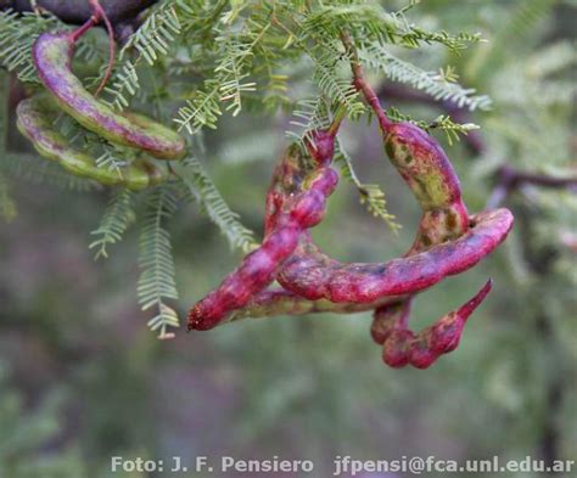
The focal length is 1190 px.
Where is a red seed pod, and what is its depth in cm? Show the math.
Pixel: (274, 240)
Opposite edges: (208, 327), (330, 150)
Size in pixels = sqrt((330 - 208)**2 + (327 - 150)**2) = 215 px
True size ~ 5.5 cm
Depth = focal length * true size / size in pixels = 1190 * 5.5 / 215 = 30.4 cm
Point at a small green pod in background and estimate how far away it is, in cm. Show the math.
Pixel: (94, 108)
Opposite edges: (33, 51), (179, 158)
Size in pixels = sqrt((179 - 33)**2 + (158 - 51)**2) = 181 px
True size ~ 4.9 cm
Depth = focal length * true size / size in pixels = 1190 * 4.9 / 181 = 32.2 cm
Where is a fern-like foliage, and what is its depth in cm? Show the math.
Pixel: (158, 260)
Opposite edges: (157, 186), (160, 337)
Size in pixels = sqrt((160 - 157)**2 + (337 - 186)**2) = 151 px
True size ~ 4.7 cm
Depth = focal length * true size / size in pixels = 1190 * 4.7 / 151 = 37.0 cm
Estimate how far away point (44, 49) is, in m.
0.326
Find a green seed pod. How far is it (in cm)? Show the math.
Pixel: (72, 156)
Opposite edges: (16, 114), (146, 186)
Size in pixels = sqrt((146 - 16)**2 + (186 - 114)**2) = 149 px
True size ~ 4.3 cm
Depth = focal length * true size / size in pixels = 1190 * 4.3 / 149 = 34.3 cm
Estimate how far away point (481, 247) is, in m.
0.314
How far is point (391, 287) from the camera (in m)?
0.306
